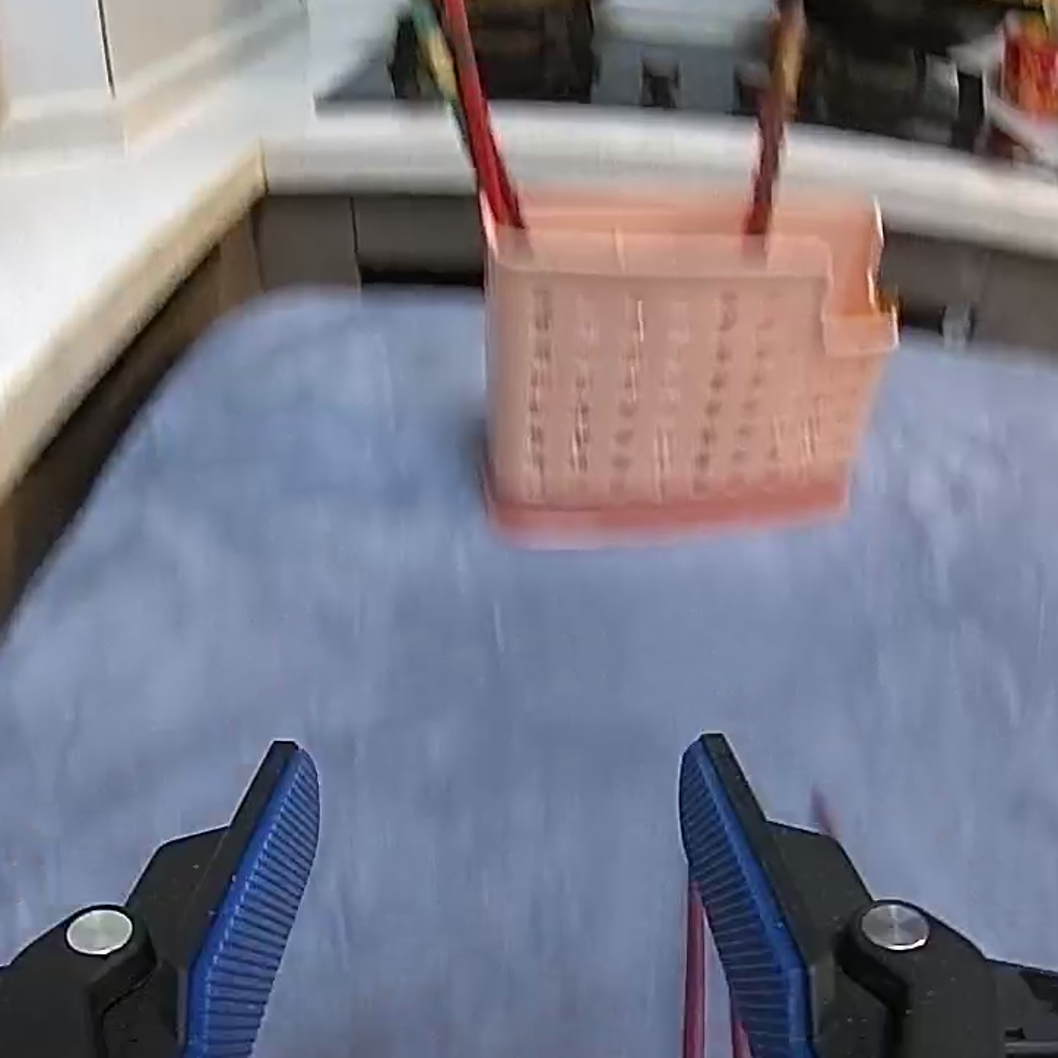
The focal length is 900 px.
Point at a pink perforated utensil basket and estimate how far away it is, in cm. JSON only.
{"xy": [681, 373], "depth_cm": 36.9}
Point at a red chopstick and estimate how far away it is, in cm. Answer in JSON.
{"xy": [487, 161], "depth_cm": 35.1}
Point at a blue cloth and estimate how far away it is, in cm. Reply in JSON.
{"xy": [1055, 690], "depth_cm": 35.1}
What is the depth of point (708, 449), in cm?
40.1
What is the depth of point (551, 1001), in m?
0.26
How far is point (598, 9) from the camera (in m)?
1.12
